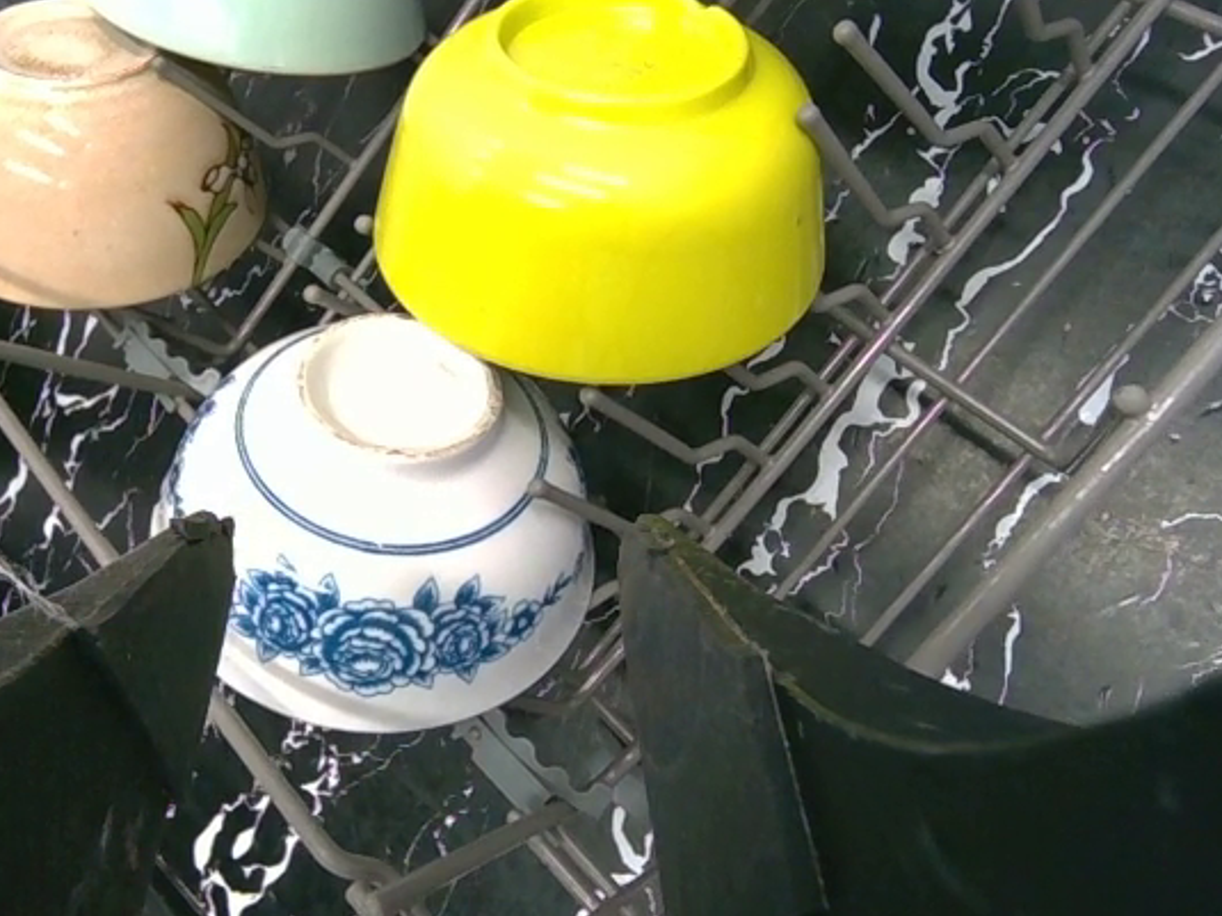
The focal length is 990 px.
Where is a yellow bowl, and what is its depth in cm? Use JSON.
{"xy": [599, 225], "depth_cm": 20.1}
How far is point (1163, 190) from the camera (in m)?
0.279
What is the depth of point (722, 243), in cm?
20.4
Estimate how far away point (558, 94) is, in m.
0.199
